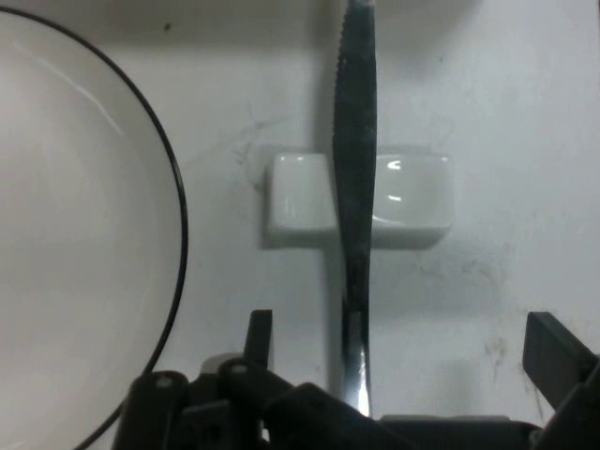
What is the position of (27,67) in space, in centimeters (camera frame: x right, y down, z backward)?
(-10.7, -6.2, -22.5)

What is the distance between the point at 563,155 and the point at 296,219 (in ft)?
0.385

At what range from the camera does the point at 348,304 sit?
225 millimetres

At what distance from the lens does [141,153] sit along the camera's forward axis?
8.83 inches

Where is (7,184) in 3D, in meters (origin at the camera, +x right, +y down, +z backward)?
(-0.116, -0.016, -0.227)

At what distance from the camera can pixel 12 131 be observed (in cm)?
22.9

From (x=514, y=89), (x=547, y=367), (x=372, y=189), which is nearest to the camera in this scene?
(x=547, y=367)

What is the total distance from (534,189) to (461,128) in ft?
0.129

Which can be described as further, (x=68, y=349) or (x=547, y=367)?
(x=68, y=349)

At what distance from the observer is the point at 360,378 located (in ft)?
0.723

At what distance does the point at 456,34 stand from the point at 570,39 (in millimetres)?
50

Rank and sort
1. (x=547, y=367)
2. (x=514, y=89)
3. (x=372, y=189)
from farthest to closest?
(x=514, y=89)
(x=372, y=189)
(x=547, y=367)

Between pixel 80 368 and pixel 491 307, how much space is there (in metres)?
0.162

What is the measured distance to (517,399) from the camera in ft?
0.737

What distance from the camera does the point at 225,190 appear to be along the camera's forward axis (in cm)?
23.2

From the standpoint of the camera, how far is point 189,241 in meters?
0.228

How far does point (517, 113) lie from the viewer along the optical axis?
0.242 meters

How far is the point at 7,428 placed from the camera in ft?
0.693

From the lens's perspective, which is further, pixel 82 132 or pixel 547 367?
pixel 82 132

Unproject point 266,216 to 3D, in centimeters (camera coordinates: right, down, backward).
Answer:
(-1.4, -0.3, -23.1)

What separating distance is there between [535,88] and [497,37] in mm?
27

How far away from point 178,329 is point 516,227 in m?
0.143

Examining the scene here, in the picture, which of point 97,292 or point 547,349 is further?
point 97,292
